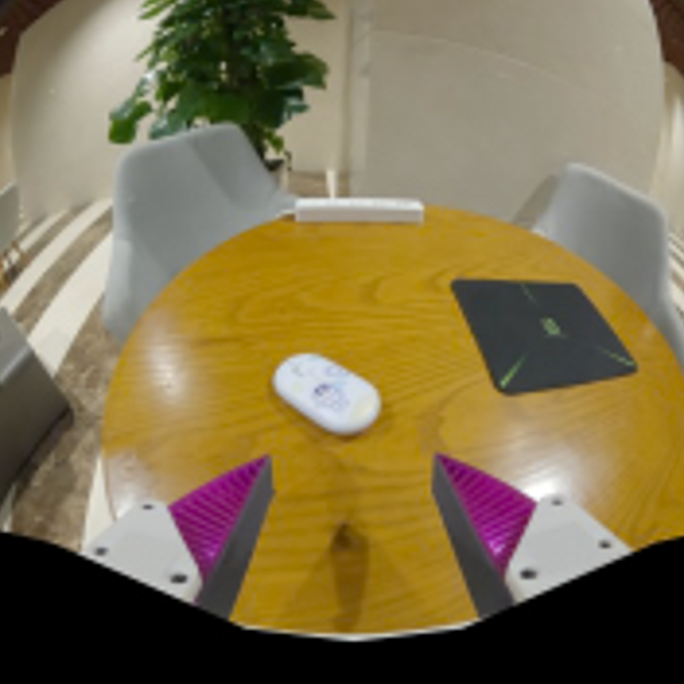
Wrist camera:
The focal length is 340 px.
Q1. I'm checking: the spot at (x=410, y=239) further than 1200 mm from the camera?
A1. no

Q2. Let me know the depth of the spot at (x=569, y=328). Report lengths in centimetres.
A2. ~38.9 cm

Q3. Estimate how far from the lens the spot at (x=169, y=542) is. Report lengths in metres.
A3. ~0.078 m

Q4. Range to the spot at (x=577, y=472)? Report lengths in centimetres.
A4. ~24.7 cm

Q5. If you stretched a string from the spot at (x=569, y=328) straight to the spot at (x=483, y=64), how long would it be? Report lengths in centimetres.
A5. ~91.0 cm

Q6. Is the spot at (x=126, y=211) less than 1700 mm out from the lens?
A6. yes

